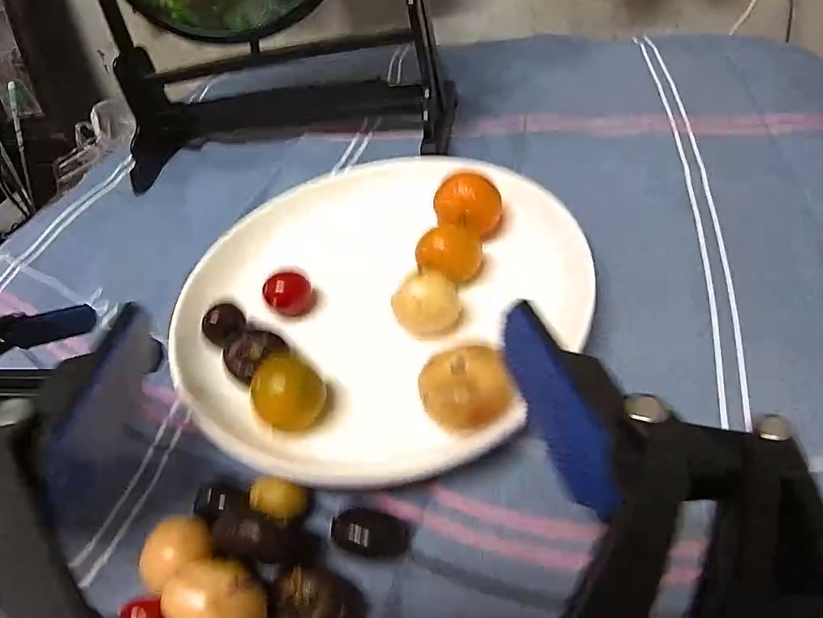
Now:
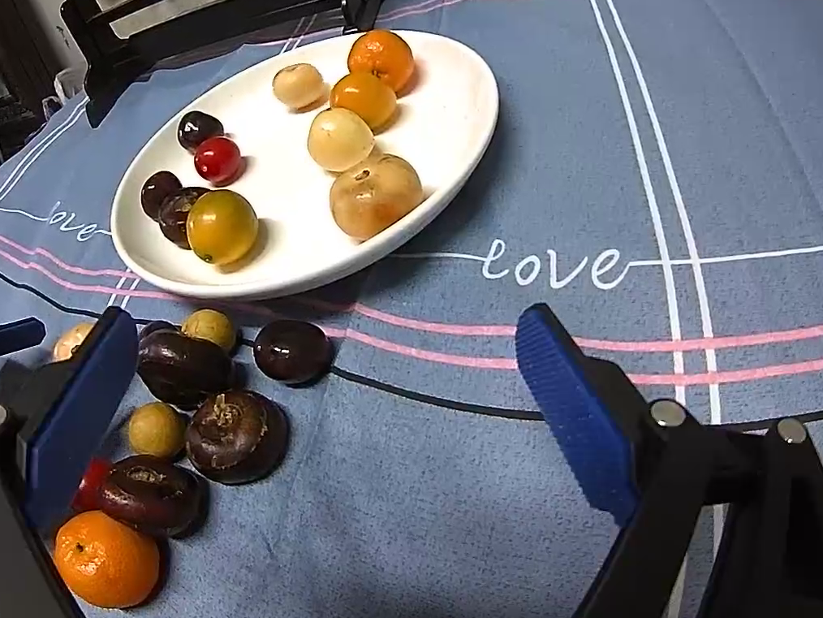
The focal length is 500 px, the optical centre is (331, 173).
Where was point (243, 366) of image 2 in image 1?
[314, 536]
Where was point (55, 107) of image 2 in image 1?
[88, 136]
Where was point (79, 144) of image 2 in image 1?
[120, 211]
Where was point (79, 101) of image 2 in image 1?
[121, 157]
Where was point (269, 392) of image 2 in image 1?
[342, 569]
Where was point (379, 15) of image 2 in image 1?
[454, 126]
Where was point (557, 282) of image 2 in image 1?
hidden
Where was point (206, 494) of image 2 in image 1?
out of view
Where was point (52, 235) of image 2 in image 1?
hidden
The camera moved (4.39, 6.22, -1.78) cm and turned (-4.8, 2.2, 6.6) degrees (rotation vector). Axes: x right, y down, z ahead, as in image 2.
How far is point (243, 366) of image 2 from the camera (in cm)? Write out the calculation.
Match in image 1: (314, 536)
Lens distortion: too large to triangulate
Estimated depth ≈ 22.1 cm
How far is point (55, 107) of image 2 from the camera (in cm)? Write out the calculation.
Match in image 1: (88, 136)
Lens distortion: too large to triangulate
Estimated depth ≈ 139.9 cm
